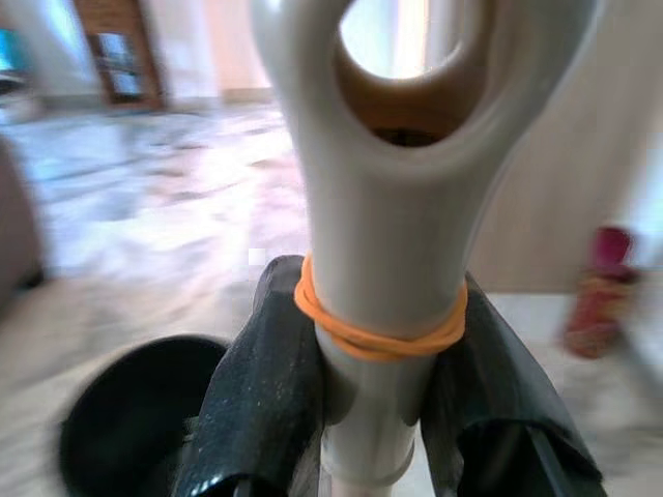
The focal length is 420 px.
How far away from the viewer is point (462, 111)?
2.54 inches

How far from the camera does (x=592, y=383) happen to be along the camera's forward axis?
915 mm

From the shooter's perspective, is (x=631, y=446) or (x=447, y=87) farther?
(x=631, y=446)

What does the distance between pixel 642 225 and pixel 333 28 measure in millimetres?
1074

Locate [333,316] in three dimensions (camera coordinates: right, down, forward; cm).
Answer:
(0.0, 1.0, 6.0)

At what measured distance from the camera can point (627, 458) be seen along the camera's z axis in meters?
0.81

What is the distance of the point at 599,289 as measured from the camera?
87.3cm

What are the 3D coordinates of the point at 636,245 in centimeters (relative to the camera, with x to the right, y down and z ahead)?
(60.0, -0.4, 83.3)

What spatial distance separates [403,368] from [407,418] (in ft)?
0.07

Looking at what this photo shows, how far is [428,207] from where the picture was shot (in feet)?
0.20

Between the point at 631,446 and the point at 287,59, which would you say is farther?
the point at 631,446

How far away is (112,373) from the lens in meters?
0.66

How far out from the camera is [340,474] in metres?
0.09

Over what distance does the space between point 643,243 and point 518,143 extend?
104.7 cm

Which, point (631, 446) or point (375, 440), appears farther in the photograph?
point (631, 446)

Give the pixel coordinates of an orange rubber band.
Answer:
(377,343)

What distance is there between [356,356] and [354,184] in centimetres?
2.5

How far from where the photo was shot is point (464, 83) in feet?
0.20
